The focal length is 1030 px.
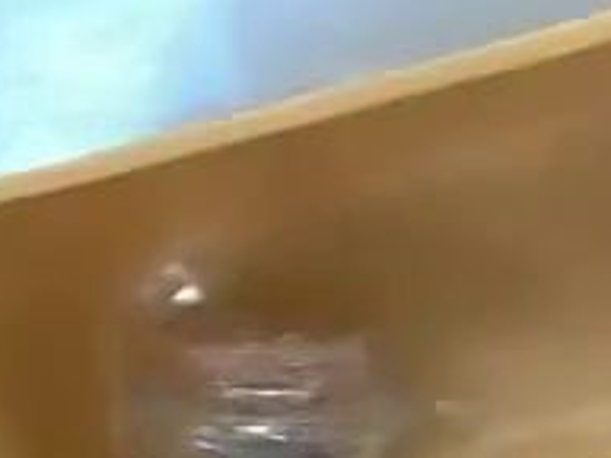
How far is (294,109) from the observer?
0.349 feet

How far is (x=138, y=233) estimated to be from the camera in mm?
154

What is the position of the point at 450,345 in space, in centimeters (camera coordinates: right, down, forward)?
(2.2, 1.8, 15.8)

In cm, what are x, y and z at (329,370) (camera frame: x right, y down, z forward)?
(0.3, 2.1, 15.2)

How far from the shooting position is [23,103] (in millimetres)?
167

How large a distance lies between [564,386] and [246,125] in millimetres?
76

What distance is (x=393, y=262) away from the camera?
15.7 centimetres

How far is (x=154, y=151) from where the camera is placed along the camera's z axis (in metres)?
0.11

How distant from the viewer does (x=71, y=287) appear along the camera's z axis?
153mm

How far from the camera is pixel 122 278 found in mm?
158

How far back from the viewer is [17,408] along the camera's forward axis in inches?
5.72

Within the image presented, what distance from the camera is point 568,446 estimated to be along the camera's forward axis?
158 millimetres

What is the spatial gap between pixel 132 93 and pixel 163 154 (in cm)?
5.7

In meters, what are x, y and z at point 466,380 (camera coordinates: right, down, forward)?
(0.025, 0.024, 0.159)
